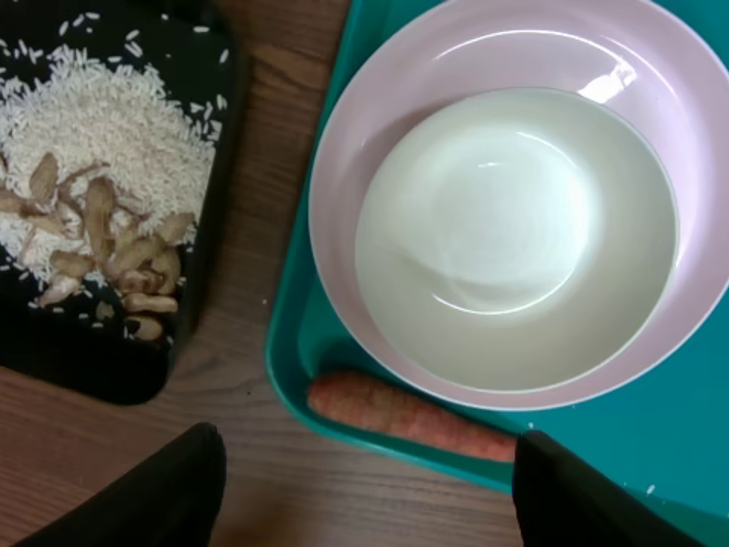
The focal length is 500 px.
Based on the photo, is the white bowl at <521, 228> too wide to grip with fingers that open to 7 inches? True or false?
false
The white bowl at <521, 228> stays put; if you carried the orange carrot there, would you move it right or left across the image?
right
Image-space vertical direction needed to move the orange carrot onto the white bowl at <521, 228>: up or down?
up
